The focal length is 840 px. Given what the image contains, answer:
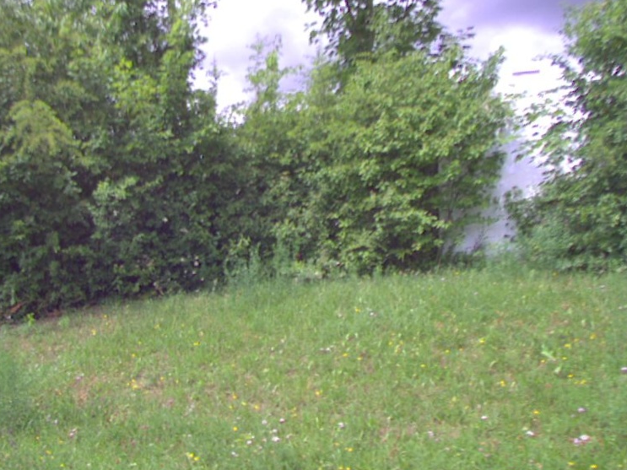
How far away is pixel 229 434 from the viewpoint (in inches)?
238

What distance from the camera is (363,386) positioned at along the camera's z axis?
662 centimetres

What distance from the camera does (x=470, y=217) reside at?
443 inches

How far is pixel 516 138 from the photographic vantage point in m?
11.3

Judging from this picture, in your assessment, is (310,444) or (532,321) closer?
(310,444)

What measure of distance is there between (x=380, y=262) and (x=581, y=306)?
3.88 meters

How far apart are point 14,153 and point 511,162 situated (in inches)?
245

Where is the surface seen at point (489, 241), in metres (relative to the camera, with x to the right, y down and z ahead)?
(2.19, 0.11, 11.37)

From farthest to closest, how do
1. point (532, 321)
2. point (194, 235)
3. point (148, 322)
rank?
point (194, 235)
point (148, 322)
point (532, 321)

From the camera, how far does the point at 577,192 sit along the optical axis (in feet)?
30.9

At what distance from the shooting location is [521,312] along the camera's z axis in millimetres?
7737

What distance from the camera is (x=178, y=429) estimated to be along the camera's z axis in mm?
6271

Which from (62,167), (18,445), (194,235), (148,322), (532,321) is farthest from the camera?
(194,235)

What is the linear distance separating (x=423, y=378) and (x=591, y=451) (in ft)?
5.24

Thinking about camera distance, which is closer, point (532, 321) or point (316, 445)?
point (316, 445)

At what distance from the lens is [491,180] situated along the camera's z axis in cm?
1109

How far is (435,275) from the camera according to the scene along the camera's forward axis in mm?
10780

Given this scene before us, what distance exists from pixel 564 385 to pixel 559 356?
638 mm

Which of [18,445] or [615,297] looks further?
[615,297]

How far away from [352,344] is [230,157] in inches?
168

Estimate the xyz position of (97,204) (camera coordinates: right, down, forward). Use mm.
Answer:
(-2760, -396, 10605)

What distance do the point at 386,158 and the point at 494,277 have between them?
2212mm

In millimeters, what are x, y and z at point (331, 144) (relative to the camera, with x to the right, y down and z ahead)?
(198, -1146, 11531)
